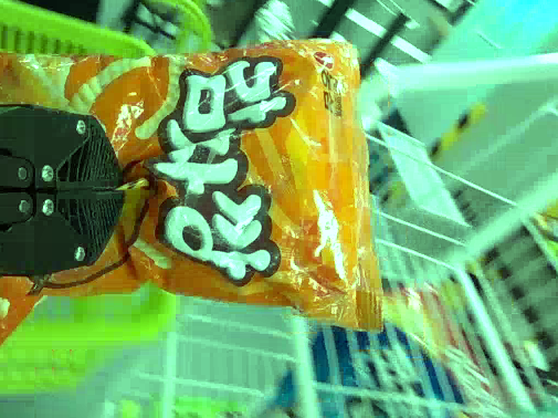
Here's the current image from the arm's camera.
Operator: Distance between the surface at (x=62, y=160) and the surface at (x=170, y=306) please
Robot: Just about 173 mm.
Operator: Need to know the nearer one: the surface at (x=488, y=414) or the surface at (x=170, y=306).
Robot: The surface at (x=170, y=306) sits closer.
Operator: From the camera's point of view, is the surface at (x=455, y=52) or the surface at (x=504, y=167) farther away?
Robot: The surface at (x=455, y=52) is the farther one.
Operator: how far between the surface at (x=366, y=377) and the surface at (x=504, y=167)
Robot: ~1561 mm
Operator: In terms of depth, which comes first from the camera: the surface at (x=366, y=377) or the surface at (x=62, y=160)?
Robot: The closer one is the surface at (x=62, y=160).
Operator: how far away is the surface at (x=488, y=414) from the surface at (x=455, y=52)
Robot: Straight line: 2092 mm.
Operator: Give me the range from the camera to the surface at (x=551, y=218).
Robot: I'd say 1374 mm.
